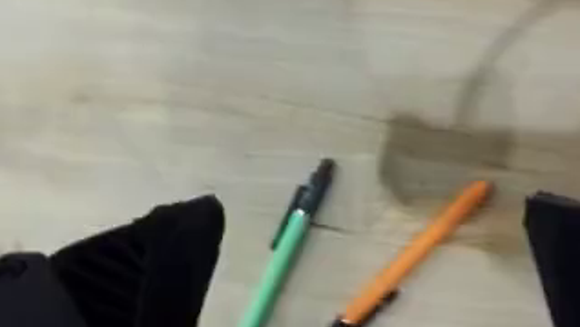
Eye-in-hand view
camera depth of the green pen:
392 mm
